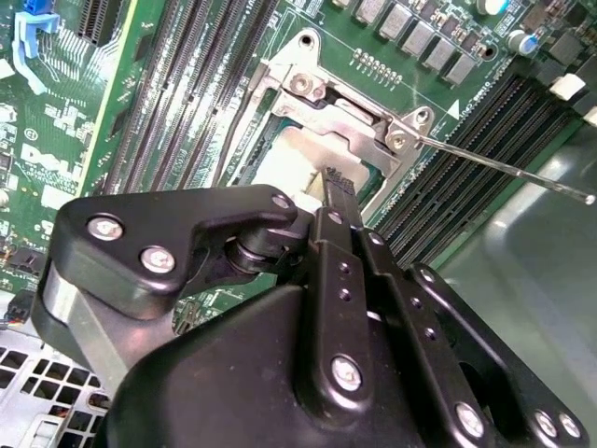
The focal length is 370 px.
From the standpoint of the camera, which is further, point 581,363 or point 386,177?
point 386,177

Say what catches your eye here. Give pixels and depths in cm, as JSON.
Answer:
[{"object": "thin locking lever", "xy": [505, 167], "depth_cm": 11.1}, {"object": "cpu cover", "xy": [346, 112], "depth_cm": 14.5}]

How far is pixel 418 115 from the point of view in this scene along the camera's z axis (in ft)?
0.499

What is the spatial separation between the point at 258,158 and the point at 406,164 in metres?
0.064

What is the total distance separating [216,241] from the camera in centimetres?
9.9

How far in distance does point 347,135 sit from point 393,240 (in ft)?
0.207

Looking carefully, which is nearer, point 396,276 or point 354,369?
point 354,369

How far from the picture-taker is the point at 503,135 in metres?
0.155

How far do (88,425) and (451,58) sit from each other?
0.919 feet

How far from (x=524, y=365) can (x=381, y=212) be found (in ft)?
0.299

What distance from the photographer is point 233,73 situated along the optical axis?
5.53 inches

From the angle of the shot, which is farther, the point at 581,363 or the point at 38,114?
the point at 38,114

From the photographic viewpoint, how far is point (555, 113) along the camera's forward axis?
14.8 centimetres

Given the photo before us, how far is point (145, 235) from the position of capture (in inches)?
3.03

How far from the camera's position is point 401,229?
18.1 cm

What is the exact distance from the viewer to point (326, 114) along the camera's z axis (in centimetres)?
14.4

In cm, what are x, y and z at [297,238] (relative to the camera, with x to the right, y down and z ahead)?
(0.0, 0.5, 11.6)

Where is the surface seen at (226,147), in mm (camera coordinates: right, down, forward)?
(-30, -31, 156)
